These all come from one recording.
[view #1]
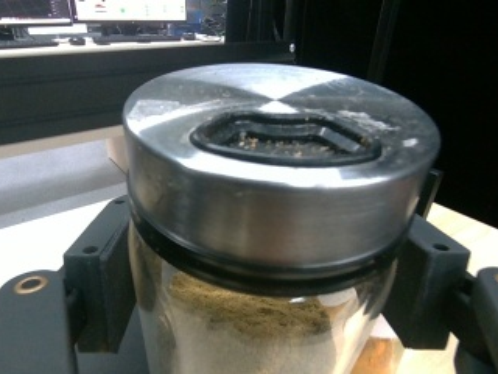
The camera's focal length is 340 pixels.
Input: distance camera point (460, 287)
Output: 3.0 inches
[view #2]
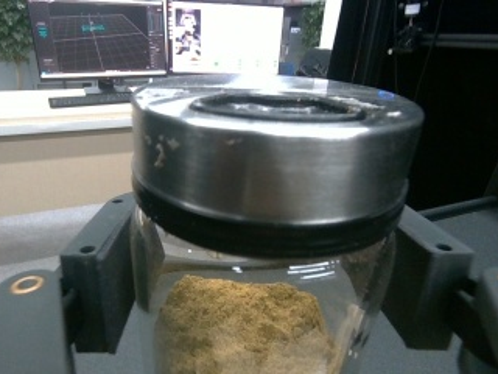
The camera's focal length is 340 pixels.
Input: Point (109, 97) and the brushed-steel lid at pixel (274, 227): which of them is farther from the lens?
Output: point (109, 97)
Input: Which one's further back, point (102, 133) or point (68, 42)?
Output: point (68, 42)
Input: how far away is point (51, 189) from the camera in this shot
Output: 50.4 inches
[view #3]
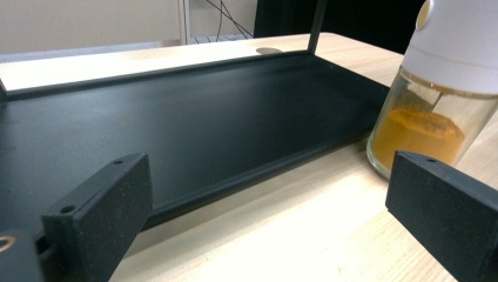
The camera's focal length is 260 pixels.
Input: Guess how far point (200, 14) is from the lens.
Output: 54.5 inches
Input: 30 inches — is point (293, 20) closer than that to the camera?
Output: no
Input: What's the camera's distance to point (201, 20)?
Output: 55.4 inches
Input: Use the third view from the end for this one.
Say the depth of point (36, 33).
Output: 62.4 inches
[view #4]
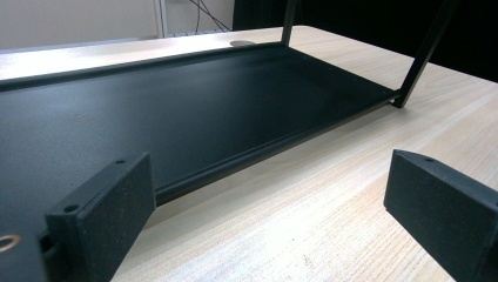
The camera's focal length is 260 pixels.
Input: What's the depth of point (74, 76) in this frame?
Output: 11.2 inches
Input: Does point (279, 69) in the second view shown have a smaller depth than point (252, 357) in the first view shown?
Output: no
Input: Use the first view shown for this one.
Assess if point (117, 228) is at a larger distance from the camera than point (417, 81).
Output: no
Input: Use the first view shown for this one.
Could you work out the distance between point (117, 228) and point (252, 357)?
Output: 1.6 inches
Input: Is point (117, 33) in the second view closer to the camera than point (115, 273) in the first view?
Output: no
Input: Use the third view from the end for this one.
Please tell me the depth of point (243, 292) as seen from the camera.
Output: 2.5 inches
